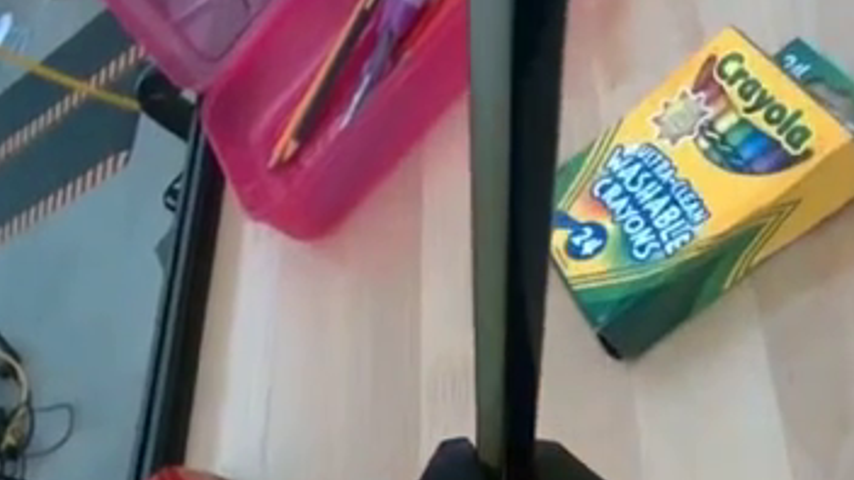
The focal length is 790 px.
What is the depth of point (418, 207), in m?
0.369
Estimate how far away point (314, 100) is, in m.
0.439
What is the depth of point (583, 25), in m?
0.347
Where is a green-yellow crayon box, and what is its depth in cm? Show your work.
Location: (726, 166)
Opposite edges: (566, 277), (810, 98)
Apparent span = √((810 − 566)² + (277 − 98)²) = 303 px
Actual span ≈ 9.2 cm
Distance = focal length × actual span ÷ apparent span = 790 × 9.2 ÷ 303 = 24.0 cm
